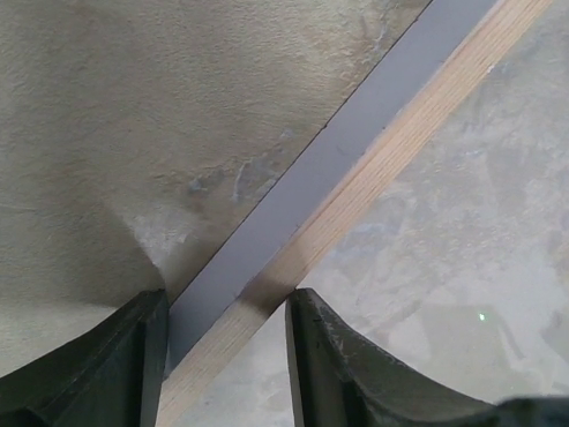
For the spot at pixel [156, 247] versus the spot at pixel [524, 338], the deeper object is the spot at pixel [524, 338].
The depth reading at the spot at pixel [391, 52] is 14.0cm.
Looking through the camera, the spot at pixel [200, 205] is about 13.9cm away.
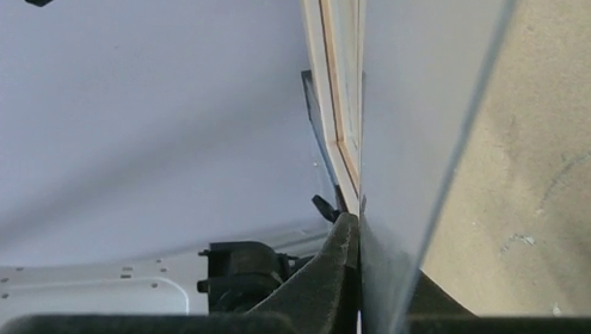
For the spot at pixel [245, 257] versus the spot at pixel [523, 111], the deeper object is the spot at pixel [245, 257].
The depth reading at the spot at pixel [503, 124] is 13.9cm.
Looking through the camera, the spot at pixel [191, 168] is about 75.8cm away.
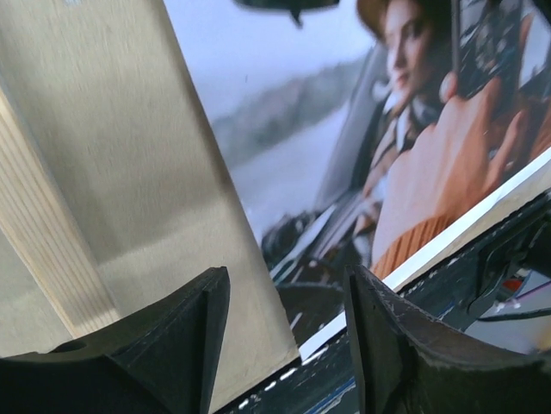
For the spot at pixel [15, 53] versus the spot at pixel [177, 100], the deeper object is the spot at pixel [177, 100].
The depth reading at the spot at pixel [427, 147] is 23.2cm.
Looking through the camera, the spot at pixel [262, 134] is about 16.4cm away.
